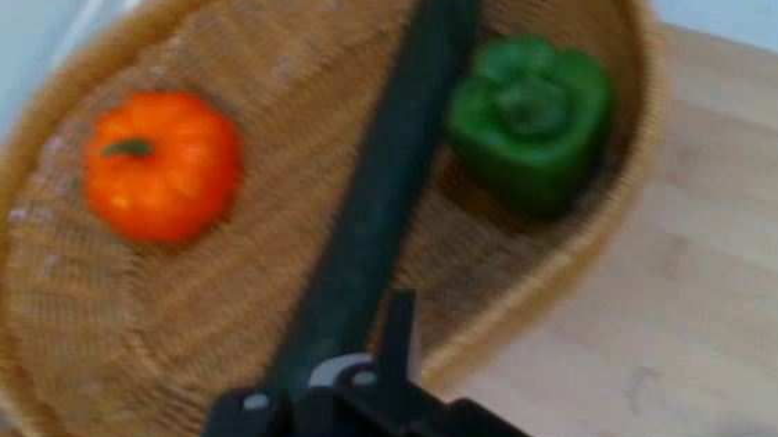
Q: Can you estimate how wide the green pepper at 530,118 actually is?
A) 127mm B) 75mm
A: B
Q: how far is the small orange pumpkin at 160,163 from the cucumber at 382,196 in real life
A) 169mm B) 84mm C) 119mm
A: C
Q: What's the camera's distance to the cucumber at 382,196?
A) 399mm B) 86mm C) 185mm
A: A
Q: camera to the green pepper at 530,118 distance pls
A) 529mm B) 259mm C) 370mm
A: C
